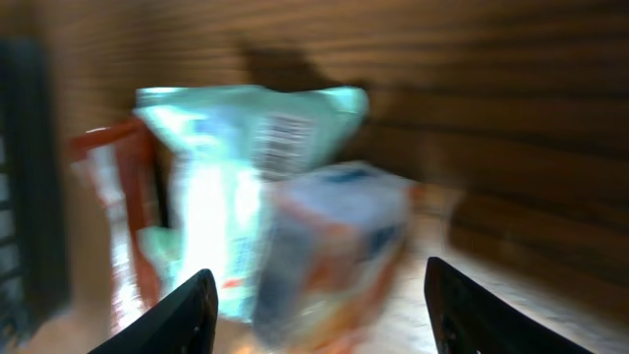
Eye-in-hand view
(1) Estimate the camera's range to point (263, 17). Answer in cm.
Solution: 13.9 centimeters
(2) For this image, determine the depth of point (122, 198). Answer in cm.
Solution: 18.9 centimeters
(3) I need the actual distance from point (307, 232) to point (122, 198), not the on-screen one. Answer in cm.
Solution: 15.3 centimeters
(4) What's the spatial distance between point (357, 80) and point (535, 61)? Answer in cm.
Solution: 5.4 centimeters
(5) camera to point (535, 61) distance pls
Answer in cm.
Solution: 8.5 centimeters
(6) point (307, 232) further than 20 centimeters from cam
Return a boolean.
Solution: false
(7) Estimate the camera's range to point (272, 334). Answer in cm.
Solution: 9.2 centimeters
